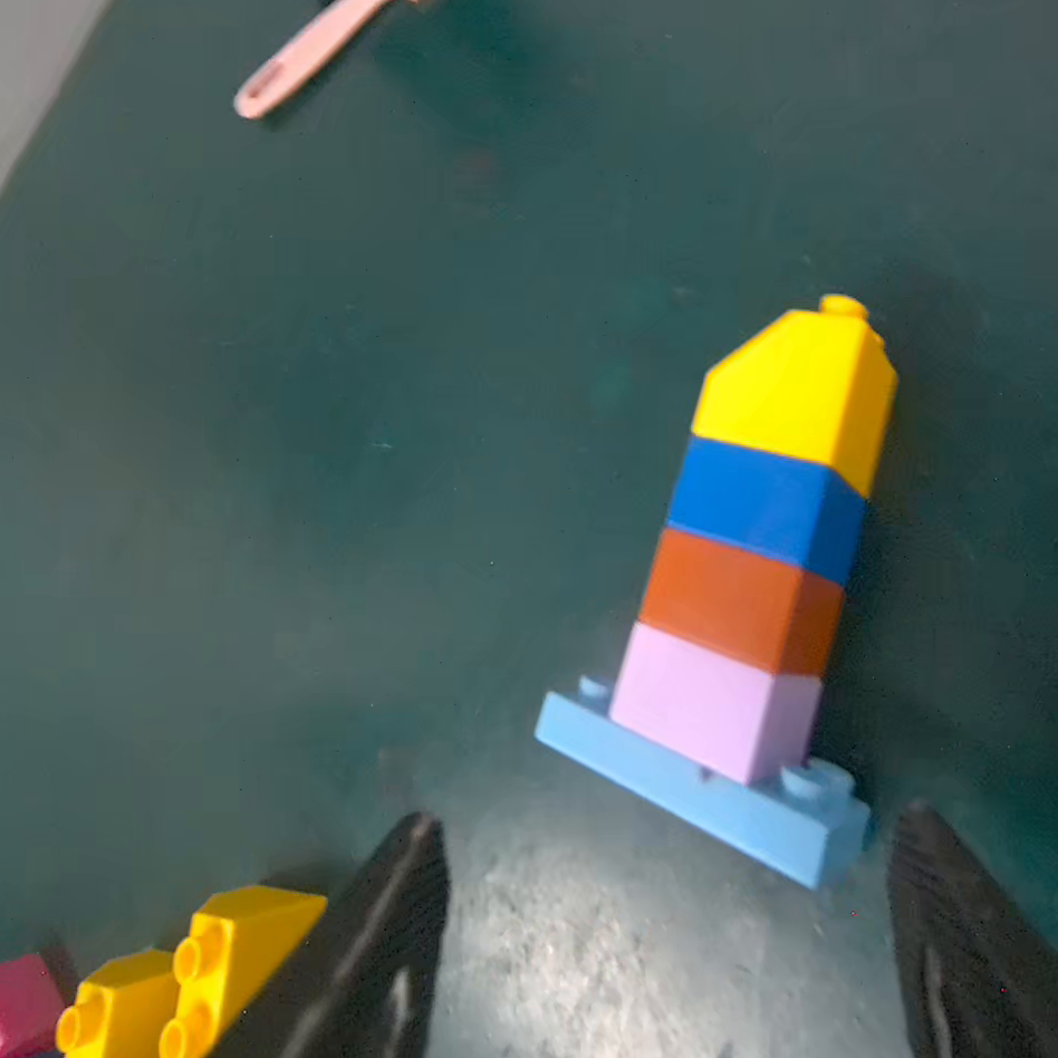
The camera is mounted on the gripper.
How long does the pink brick at <724, 712> measure from end to end? (Unit: mm) Tell me briefly. -> 39 millimeters, roughly.
What is the distance between the camera and the yellow brick at <799, 396>? (Unit: mm) Answer in a sentence. -> Its depth is about 152 millimeters.
What distance separates the pink brick at <724, 712> from the camera? (Unit: mm) Tell me briefly. -> Estimated at 141 millimeters.
